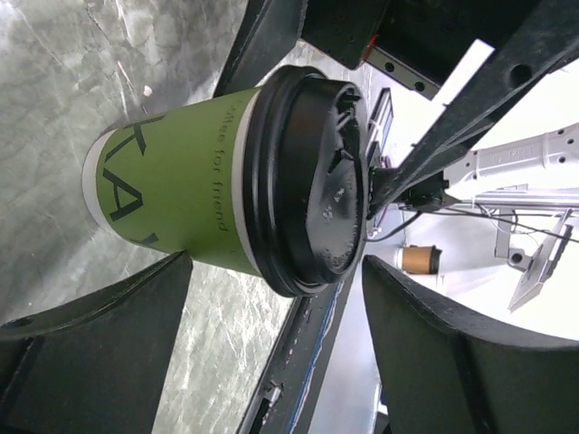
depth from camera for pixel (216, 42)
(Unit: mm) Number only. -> 251
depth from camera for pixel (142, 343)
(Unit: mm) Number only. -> 103
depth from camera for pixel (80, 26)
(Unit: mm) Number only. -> 163
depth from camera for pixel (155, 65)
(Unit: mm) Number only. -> 203
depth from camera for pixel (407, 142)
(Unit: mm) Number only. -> 872
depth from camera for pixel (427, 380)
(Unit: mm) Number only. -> 79
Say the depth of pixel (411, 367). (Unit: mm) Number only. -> 90
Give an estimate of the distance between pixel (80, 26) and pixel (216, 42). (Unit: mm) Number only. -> 106
